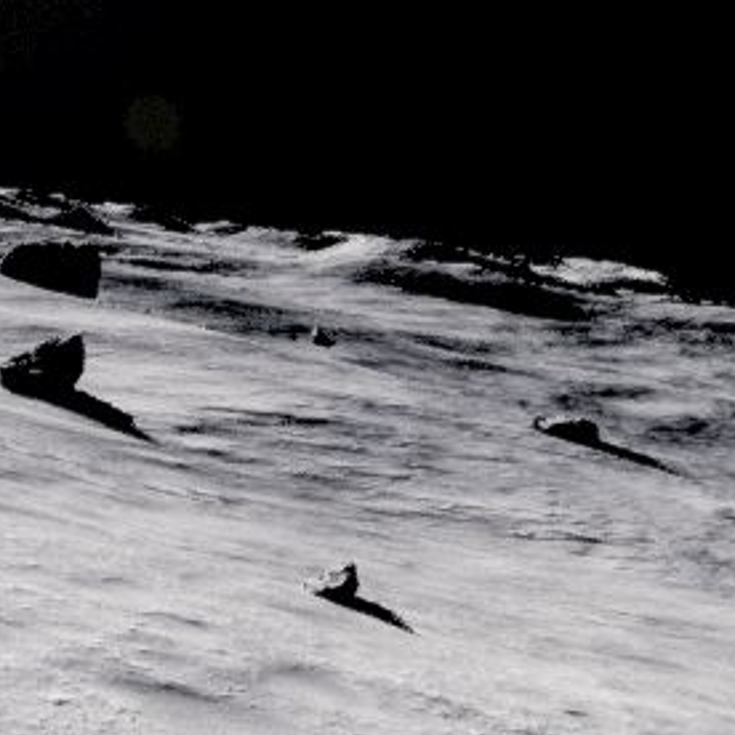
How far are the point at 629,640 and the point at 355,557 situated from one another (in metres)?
4.41

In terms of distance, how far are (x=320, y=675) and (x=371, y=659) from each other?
129 cm

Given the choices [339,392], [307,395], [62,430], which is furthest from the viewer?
[339,392]

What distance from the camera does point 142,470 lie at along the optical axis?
18.6 meters

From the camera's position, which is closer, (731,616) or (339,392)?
(731,616)

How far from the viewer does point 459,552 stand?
18872 millimetres

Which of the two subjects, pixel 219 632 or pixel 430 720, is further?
pixel 219 632

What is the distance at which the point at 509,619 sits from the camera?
14.0m

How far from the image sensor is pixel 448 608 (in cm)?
1348

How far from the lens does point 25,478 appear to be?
13894mm

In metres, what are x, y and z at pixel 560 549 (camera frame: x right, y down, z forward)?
(4.45, 4.26, 22.34)

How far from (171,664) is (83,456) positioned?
12.7 m

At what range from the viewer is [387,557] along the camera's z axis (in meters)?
16.5

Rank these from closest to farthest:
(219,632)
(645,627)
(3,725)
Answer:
(3,725), (219,632), (645,627)

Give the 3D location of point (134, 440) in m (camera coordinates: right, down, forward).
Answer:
(-6.41, 1.95, 22.88)

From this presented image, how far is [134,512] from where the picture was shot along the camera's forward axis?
1386 centimetres

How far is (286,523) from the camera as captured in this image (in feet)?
56.3

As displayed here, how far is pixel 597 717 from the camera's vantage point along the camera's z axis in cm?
922

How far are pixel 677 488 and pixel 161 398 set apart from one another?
21.5m

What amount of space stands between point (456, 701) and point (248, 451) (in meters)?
18.2

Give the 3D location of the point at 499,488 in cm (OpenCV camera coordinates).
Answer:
(392, 368, 2874)

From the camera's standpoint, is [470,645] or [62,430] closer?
[470,645]

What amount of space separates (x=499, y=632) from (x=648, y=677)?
190 cm
